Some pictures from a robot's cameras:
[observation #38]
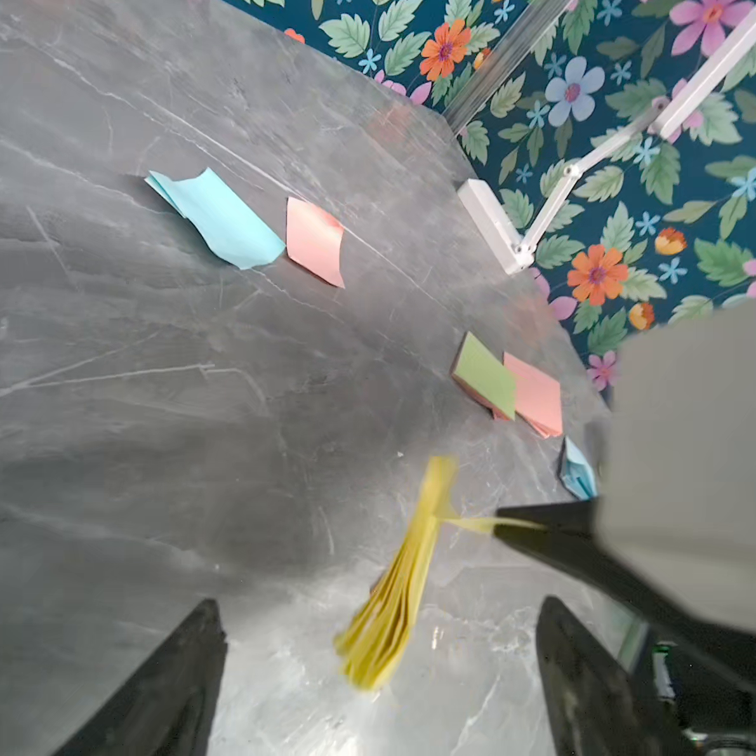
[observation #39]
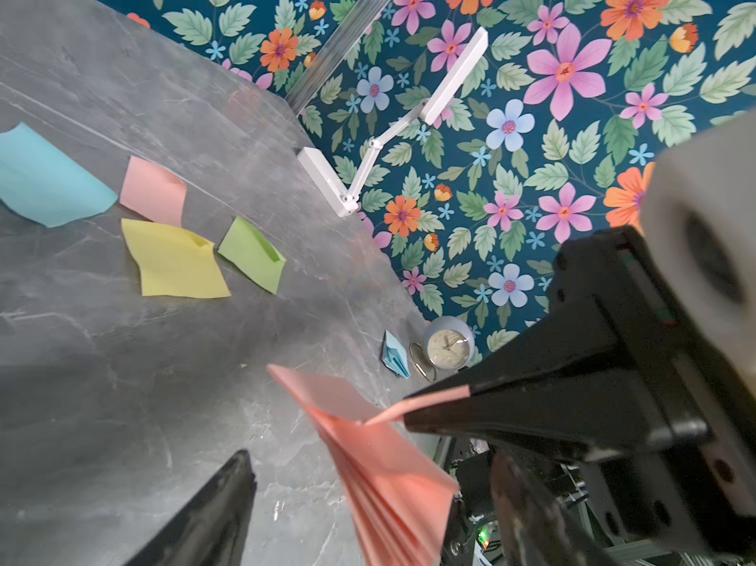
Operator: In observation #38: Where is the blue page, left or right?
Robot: Left.
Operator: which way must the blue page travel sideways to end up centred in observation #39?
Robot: Right.
